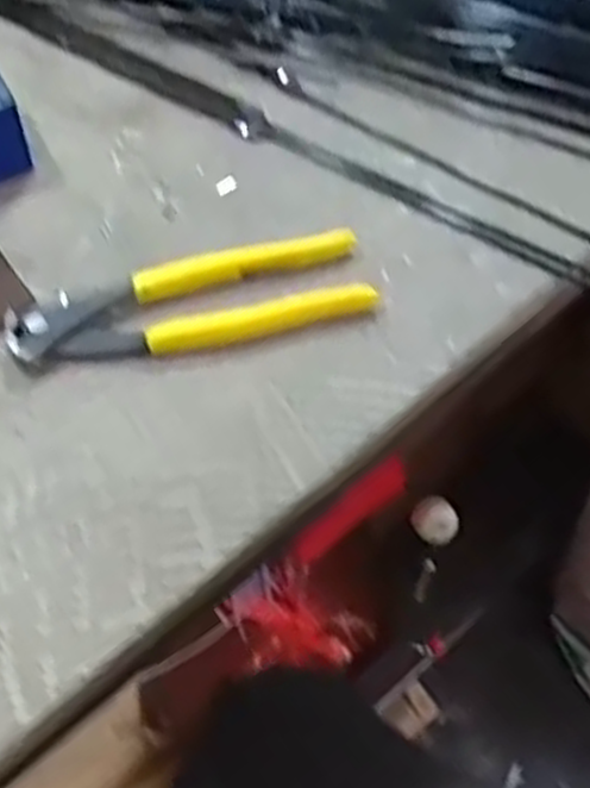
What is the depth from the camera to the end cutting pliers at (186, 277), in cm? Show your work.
Edge pixels: (14, 357), (370, 286)
True size parallel to the image plane ≈ 16.6 cm
Apparent size = sqrt((370 - 14)^2 + (357 - 286)^2) = 363 px
Focal length ≈ 950 px
Distance from the camera = focal length * true size / apparent size = 950 * 16.6 / 363 = 43.4 cm
